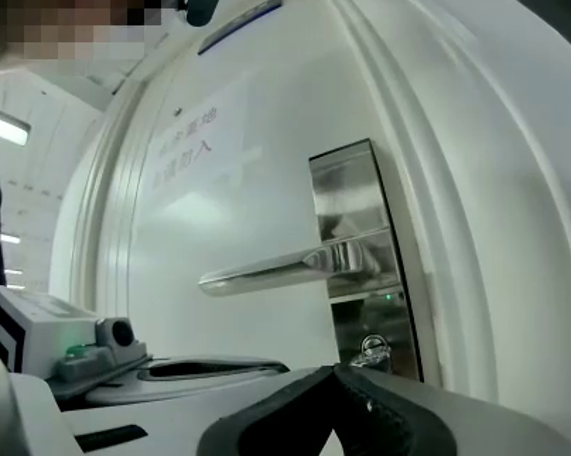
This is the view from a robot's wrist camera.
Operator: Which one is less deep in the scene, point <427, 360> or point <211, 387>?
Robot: Point <211, 387>, by the look of it.
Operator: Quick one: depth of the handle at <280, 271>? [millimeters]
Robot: The camera is 136mm from the handle at <280, 271>.
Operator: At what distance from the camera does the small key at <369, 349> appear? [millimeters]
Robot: Close to 140mm.
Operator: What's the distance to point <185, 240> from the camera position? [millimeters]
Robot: Point <185, 240> sits about 318mm away.
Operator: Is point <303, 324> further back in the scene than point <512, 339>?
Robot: Yes.
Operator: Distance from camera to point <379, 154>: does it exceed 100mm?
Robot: Yes.
